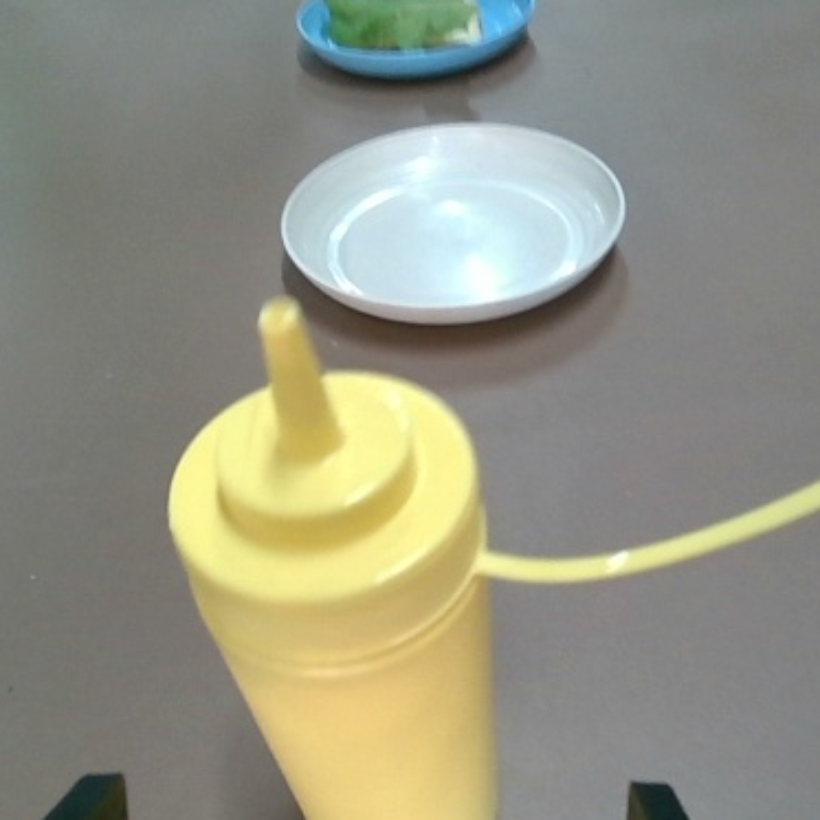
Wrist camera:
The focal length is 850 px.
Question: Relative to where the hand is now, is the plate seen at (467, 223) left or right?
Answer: Right

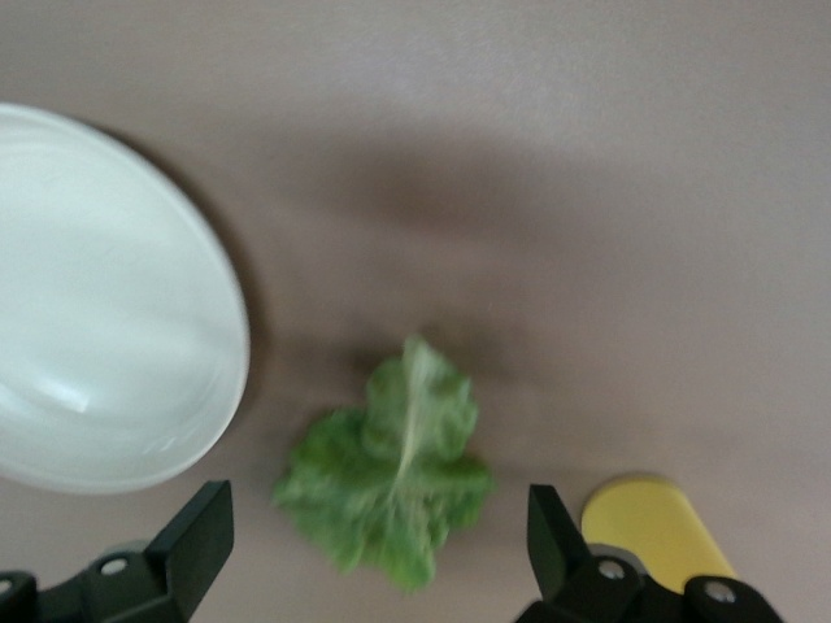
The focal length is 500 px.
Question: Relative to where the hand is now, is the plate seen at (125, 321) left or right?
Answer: Left

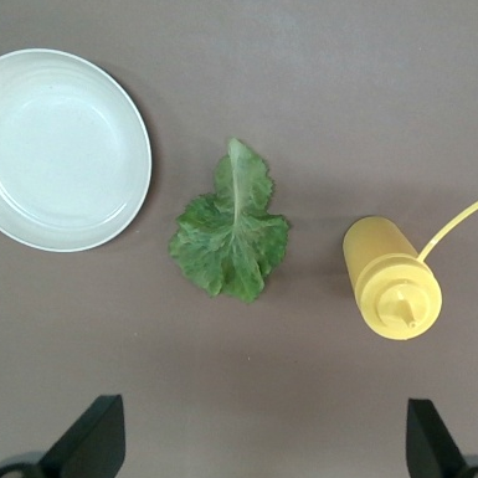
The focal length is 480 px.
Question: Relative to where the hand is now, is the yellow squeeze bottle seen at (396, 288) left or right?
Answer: Right

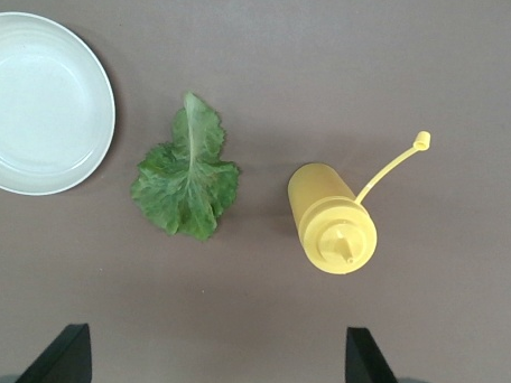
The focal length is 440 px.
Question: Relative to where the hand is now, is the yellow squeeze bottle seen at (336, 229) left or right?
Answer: Right

